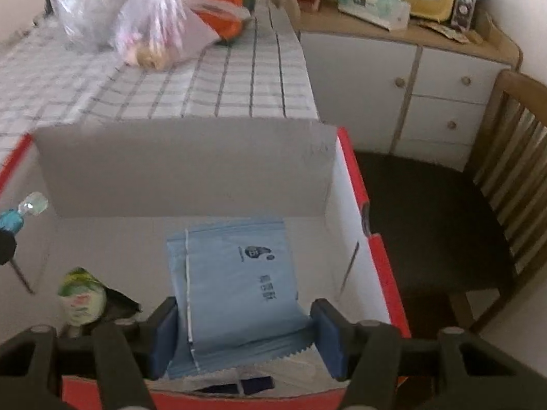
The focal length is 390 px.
Input: Sweeping your eyes right to left across the picture, which one do you see second, the blue pouch at column 232, row 271 or the green-capped snack at column 83, row 297?
Output: the green-capped snack
Input: To nest the green-capped snack at column 83, row 297 onto the blue pouch at column 232, row 271, which horizontal direction must the green-capped snack at column 83, row 297 move as the camera sees it: right or left?
Output: right
